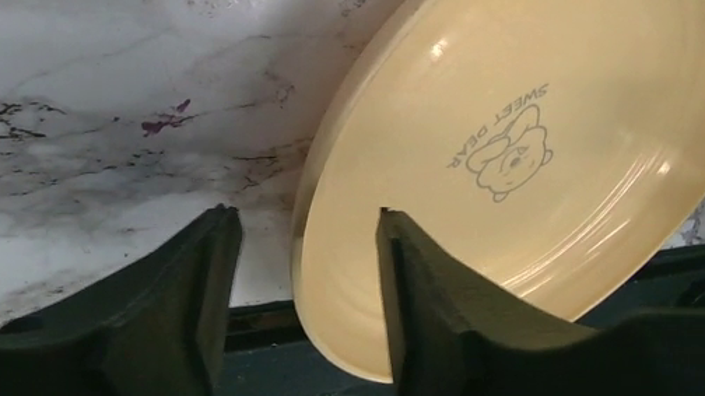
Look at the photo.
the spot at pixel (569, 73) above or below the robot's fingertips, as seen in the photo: Above
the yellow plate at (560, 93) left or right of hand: Right
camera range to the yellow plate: 0.199 m
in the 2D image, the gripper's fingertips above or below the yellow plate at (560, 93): Below
